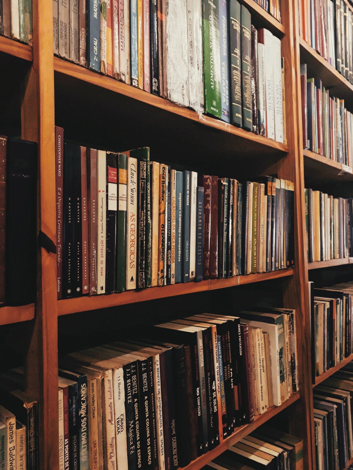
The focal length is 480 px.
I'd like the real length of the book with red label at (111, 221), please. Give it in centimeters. 21.2
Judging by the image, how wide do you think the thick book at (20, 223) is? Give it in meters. 0.038
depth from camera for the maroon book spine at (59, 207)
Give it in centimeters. 66.4
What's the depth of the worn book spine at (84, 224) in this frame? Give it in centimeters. 69.4
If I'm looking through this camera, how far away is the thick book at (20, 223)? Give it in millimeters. 623
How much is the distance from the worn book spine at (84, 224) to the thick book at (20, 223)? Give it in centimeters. 9.9
